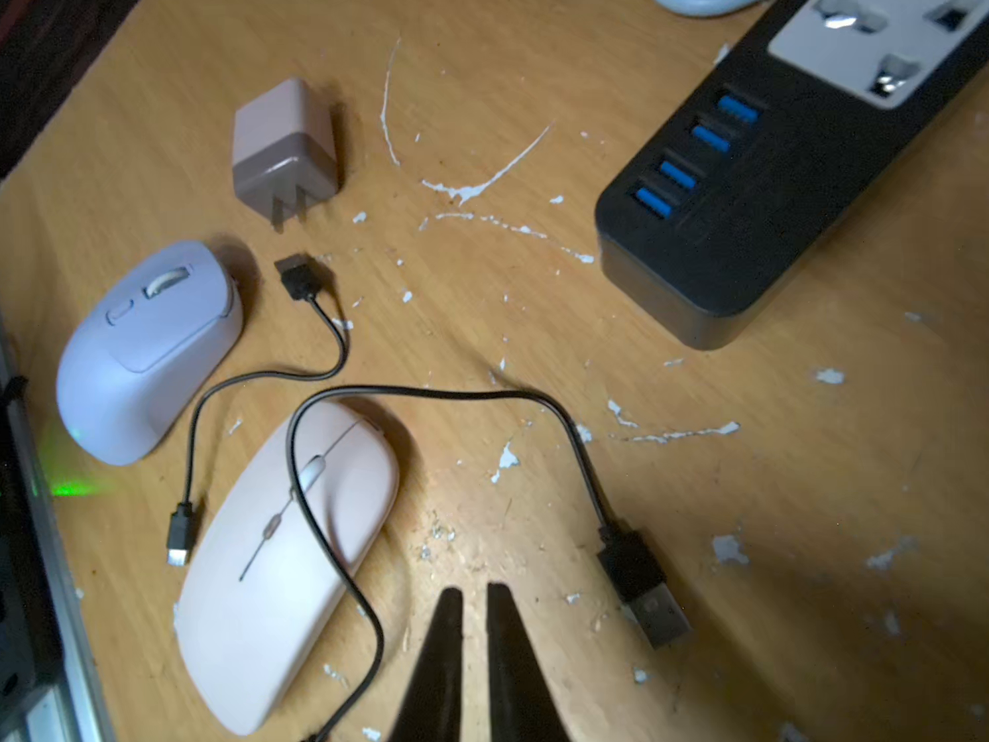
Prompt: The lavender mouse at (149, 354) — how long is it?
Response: 10 cm

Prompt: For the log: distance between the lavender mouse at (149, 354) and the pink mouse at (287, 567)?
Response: 11 cm

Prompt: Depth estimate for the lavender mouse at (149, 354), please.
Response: 19 cm

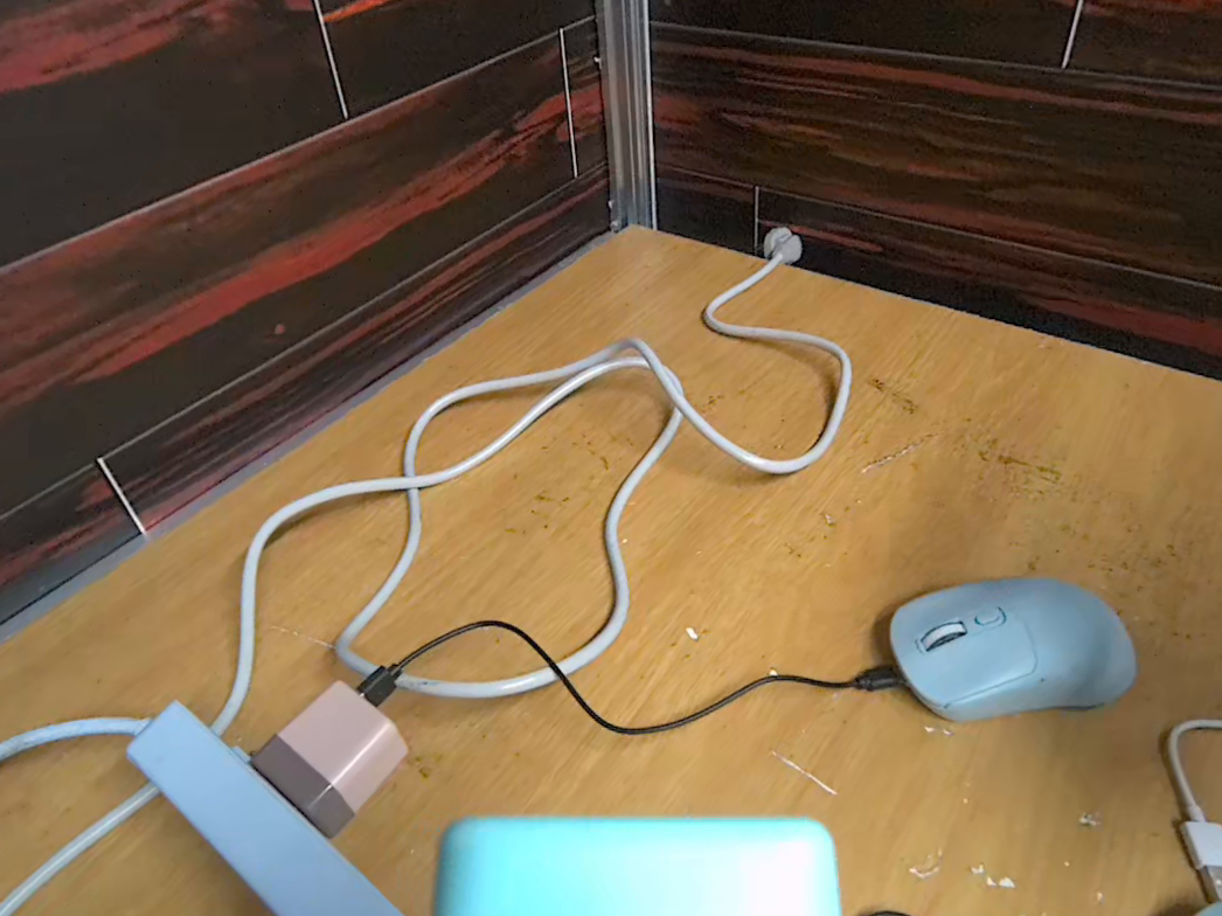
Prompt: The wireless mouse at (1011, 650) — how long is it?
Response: 10 cm

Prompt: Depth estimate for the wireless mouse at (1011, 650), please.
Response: 33 cm

